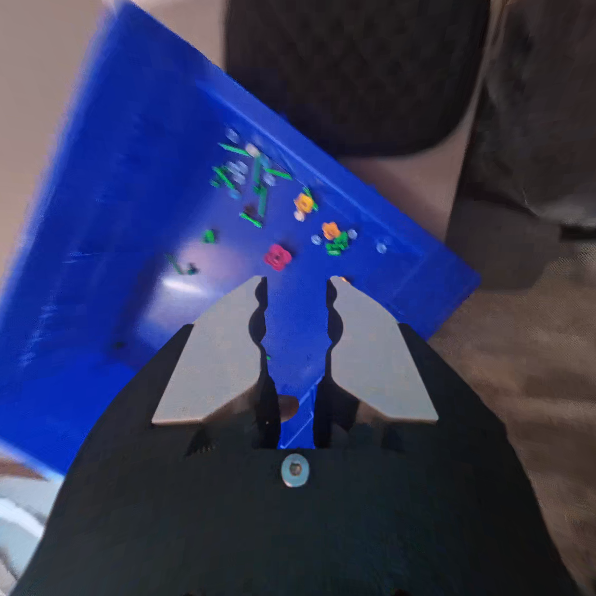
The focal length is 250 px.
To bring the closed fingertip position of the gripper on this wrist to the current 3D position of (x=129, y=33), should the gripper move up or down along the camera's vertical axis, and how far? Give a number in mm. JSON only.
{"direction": "up", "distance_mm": 113}

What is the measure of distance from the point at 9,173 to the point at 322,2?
297 millimetres

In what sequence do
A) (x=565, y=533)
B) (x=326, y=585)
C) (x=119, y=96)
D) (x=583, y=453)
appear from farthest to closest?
(x=565, y=533) > (x=583, y=453) > (x=119, y=96) > (x=326, y=585)

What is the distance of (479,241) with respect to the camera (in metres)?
0.27

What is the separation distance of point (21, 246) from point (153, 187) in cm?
8.3

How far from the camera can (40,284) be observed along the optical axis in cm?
15.7

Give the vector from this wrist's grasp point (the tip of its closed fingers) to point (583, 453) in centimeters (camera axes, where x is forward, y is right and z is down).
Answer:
(98.6, 128.8, 71.3)

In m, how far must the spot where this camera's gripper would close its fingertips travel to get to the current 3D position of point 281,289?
0.09

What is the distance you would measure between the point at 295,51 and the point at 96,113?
13.8 cm

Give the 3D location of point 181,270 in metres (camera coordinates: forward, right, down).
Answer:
(0.237, -0.110, -0.026)

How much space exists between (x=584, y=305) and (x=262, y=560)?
1434 millimetres

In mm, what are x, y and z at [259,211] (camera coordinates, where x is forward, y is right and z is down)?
(218, -33, -76)

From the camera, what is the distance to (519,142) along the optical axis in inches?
7.56

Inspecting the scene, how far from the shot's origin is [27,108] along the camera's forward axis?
0.698 ft

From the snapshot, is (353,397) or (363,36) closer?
(353,397)

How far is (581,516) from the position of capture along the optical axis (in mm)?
1226

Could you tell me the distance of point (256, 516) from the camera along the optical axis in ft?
0.14

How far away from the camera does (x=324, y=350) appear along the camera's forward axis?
0.25 metres

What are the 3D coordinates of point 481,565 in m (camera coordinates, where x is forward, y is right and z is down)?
(0.038, 0.028, 0.041)

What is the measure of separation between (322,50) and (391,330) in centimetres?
20.4

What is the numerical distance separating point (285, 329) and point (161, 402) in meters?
0.18

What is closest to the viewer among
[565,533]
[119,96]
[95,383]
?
[119,96]

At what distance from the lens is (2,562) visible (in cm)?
35.7

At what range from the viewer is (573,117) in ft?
0.51

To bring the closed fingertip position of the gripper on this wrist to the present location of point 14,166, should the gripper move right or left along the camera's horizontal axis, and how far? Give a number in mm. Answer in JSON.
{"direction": "left", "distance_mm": 255}

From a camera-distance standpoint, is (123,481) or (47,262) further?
(47,262)

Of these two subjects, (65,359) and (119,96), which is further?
(65,359)
